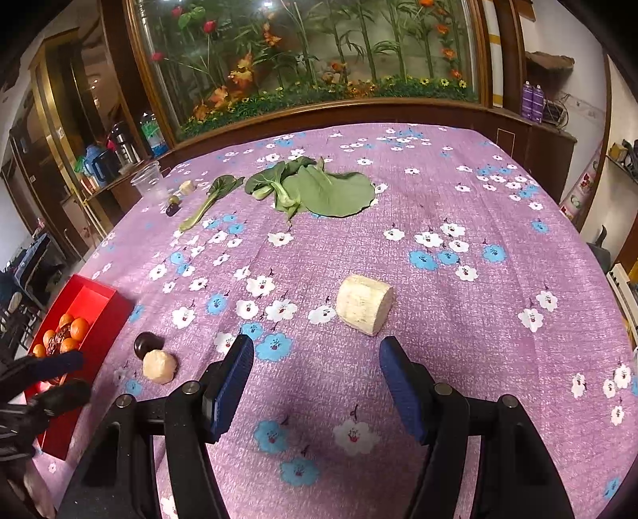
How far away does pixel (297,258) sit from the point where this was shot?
approx. 0.232 m
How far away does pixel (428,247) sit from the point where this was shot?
approx. 0.212 m
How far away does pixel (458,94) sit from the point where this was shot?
approx. 0.819 m
